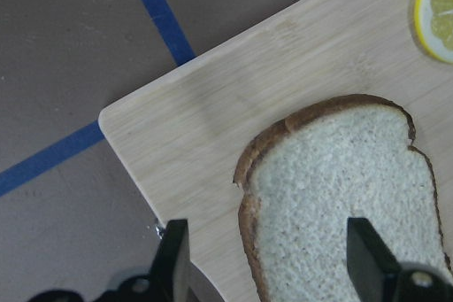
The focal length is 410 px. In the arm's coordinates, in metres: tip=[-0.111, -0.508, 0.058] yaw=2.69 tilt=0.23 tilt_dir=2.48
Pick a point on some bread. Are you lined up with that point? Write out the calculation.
Bread: at (339, 160)
Where the gripper would land: (243, 199)
Gap right in the picture ~ 0.048 m
Gap up in the picture ~ 0.016 m
Picture right, in the arm's axes = (cos(yaw), sin(yaw)) = (cos(2.69), sin(2.69)) = (-0.900, 0.436)
Picture up, in the arm's axes = (-sin(yaw), cos(yaw)) = (-0.436, -0.900)
Move = gap right * picture right + gap up * picture up = 0.048 * (-0.900, 0.436) + 0.016 * (-0.436, -0.900) = (-0.050, 0.007) m
New position = tip + move = (-0.111, -0.508) + (-0.050, 0.007) = (-0.161, -0.501) m
Length of the move = sqrt((-0.050)**2 + 0.007**2) = 0.050 m
Lined up (within 0.02 m)? 0.050 >= 0.02, so no
